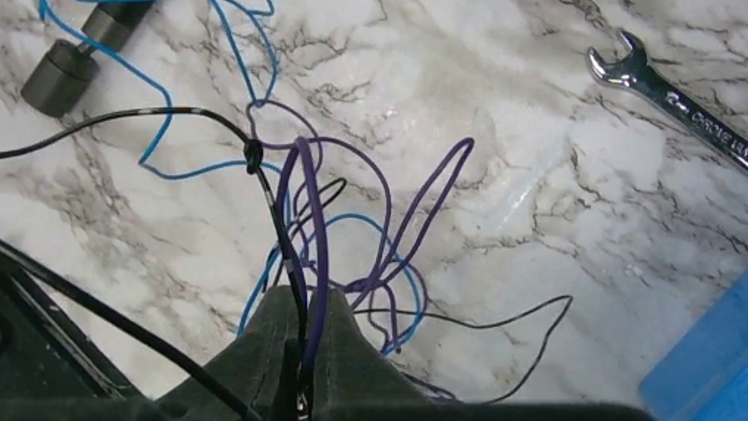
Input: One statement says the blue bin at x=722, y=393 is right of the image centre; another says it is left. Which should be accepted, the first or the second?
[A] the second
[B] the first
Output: B
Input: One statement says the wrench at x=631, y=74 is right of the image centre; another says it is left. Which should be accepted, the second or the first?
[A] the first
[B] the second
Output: A
